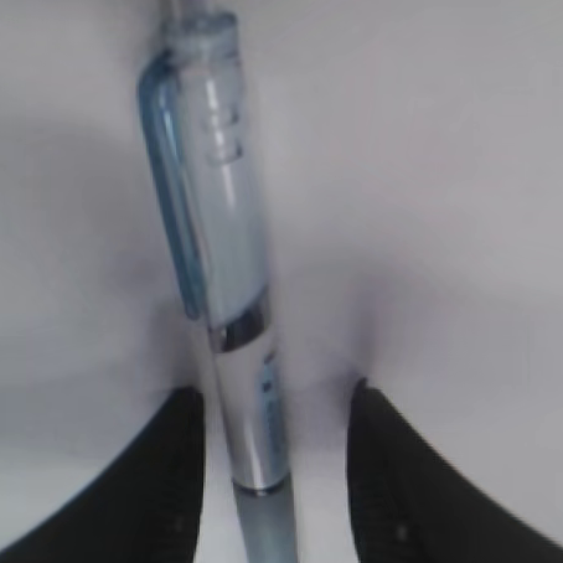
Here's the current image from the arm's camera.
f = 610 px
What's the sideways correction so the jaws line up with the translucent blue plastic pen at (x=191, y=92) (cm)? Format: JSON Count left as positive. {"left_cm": 1.3}
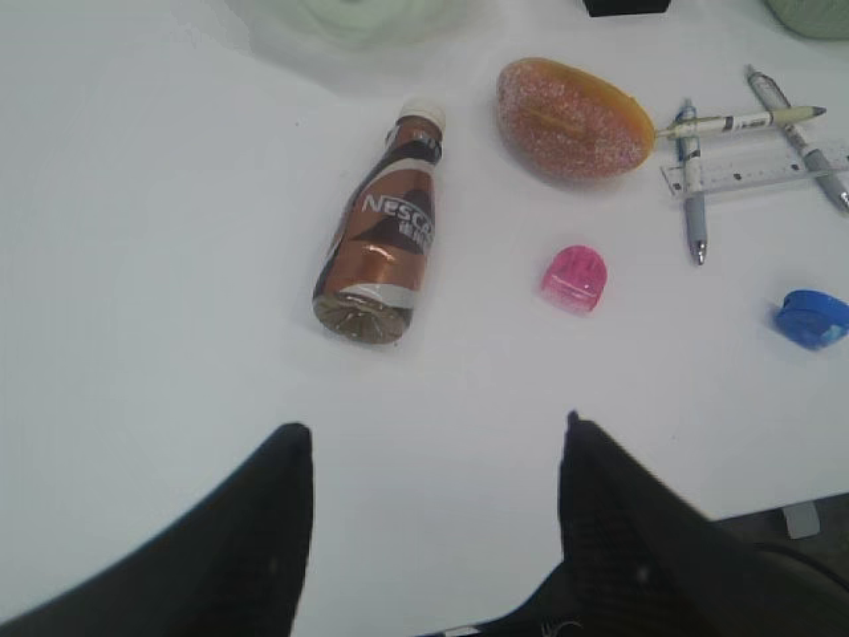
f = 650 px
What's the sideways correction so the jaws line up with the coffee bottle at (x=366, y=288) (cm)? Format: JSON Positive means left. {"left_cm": 3.6}
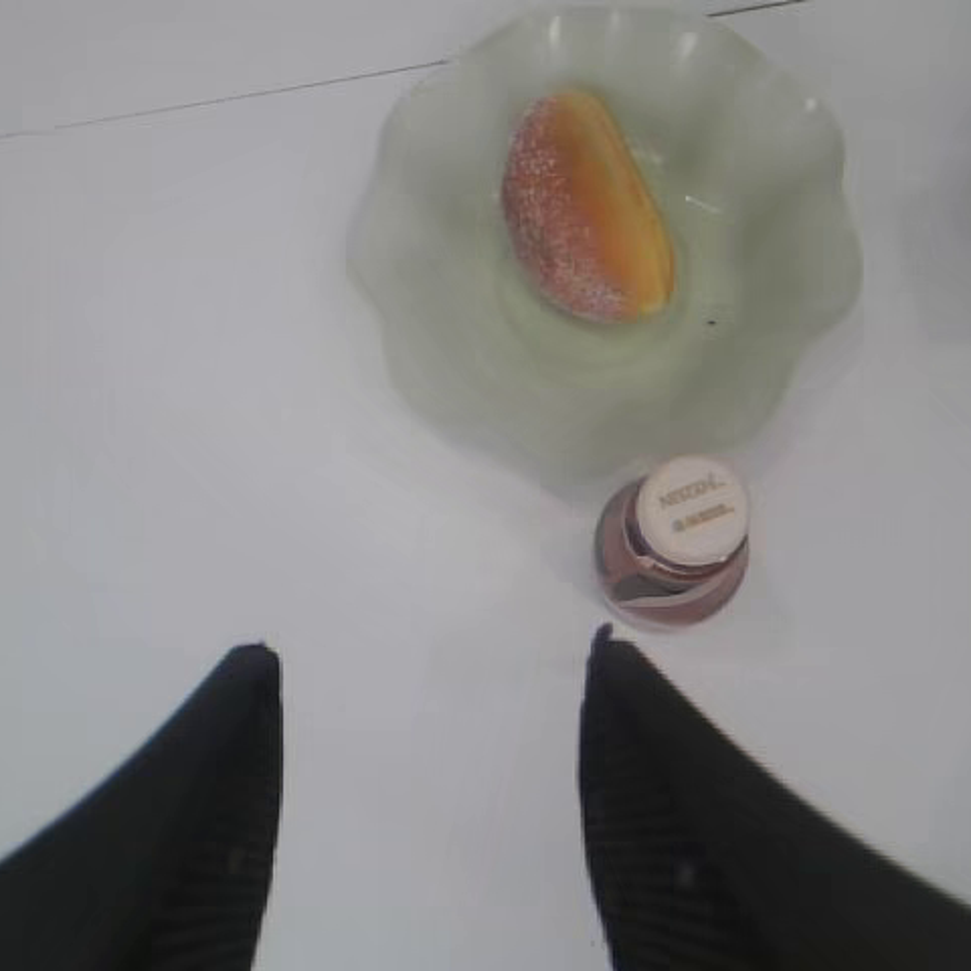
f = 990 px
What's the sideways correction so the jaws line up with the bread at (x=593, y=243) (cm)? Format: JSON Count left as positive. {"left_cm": -7.3}
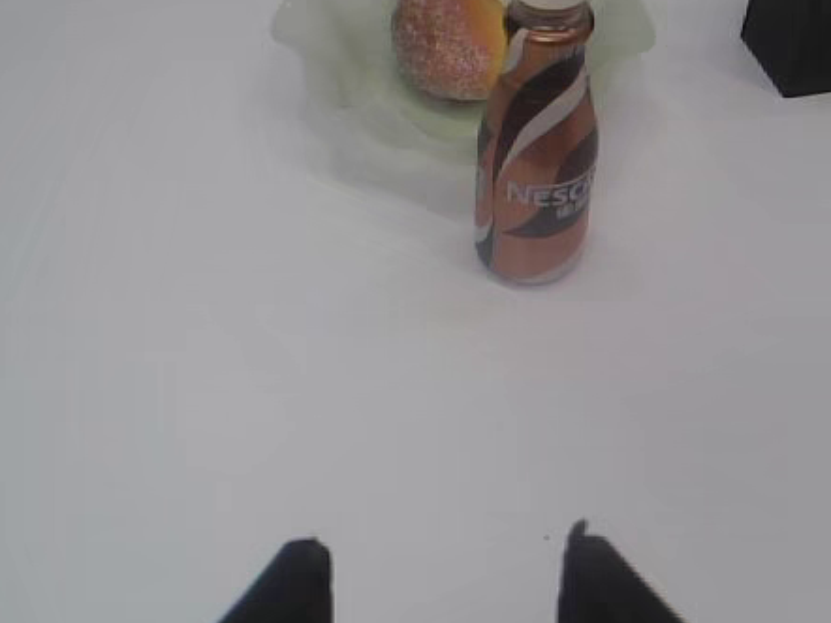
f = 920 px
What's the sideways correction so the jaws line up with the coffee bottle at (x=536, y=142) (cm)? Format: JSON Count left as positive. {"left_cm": -4.3}
